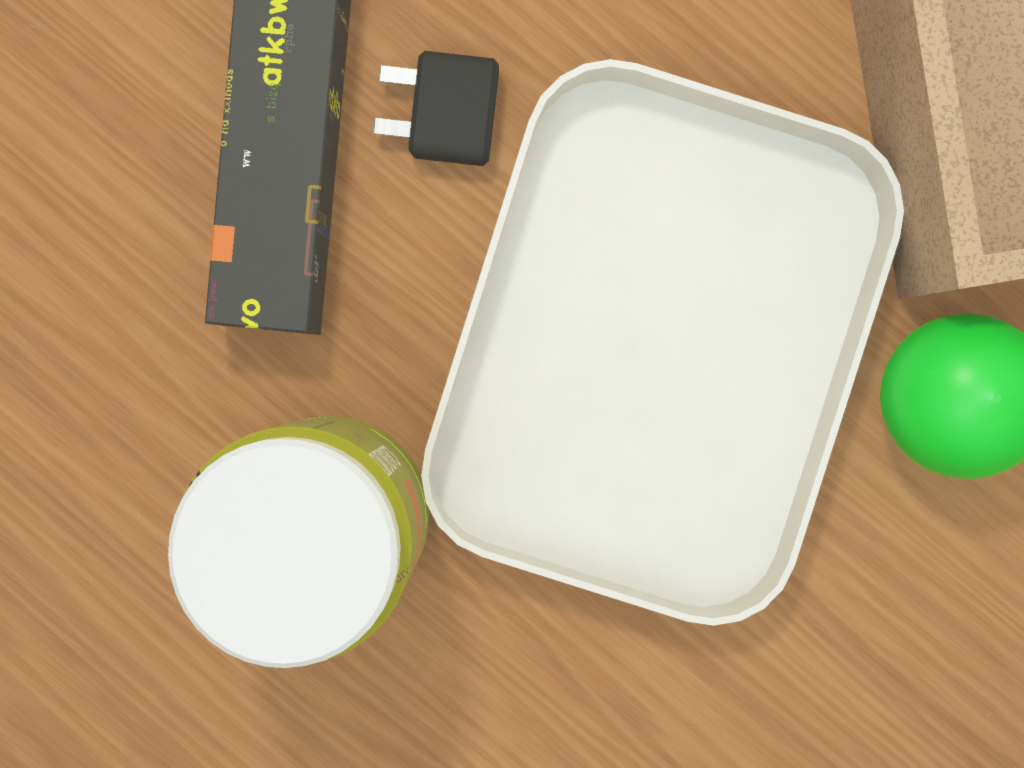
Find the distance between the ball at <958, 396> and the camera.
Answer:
48.8 centimeters
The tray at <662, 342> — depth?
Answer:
54.9 centimeters
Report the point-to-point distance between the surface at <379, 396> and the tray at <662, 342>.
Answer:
12.3 centimeters
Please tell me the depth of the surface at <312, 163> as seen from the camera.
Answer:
51.4 centimeters
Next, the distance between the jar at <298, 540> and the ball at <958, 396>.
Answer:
25.2 centimeters
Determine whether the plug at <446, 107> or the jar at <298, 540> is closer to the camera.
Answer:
The jar
